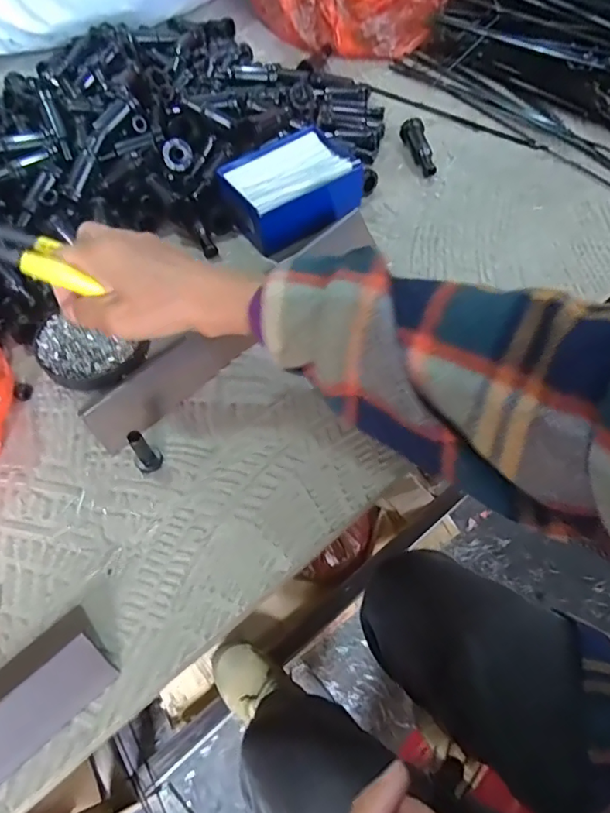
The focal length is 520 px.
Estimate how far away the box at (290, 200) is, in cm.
46.9
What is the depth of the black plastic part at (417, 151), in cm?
51.6
